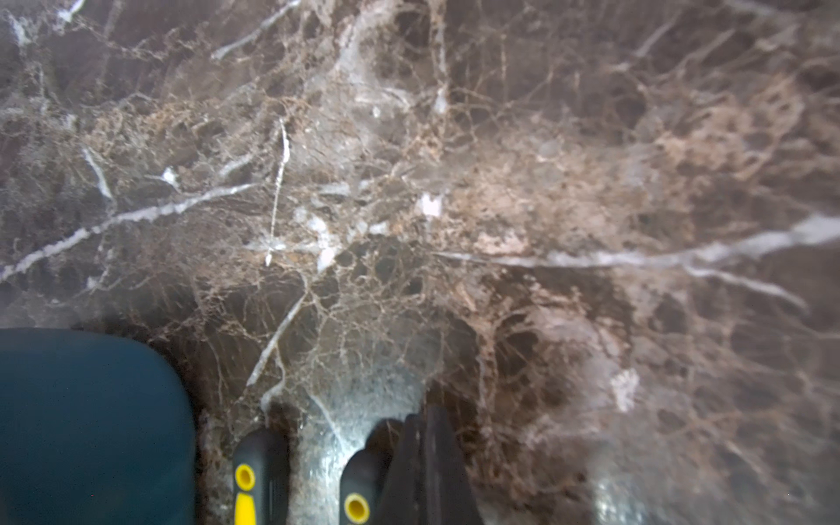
### left/right + up/down from the tool axis to the outer loose file at column 358, row 490
left by 1.8 cm, then down by 1.1 cm

### What distance lies between the teal storage box at column 91, row 432 and the tips of the gripper?
(A) 6.2 cm (B) 9.8 cm
B

### What's the depth of the outer loose file at column 358, row 490 in this frame?
(A) 9.0 cm (B) 6.3 cm (C) 4.4 cm (D) 13.0 cm
A

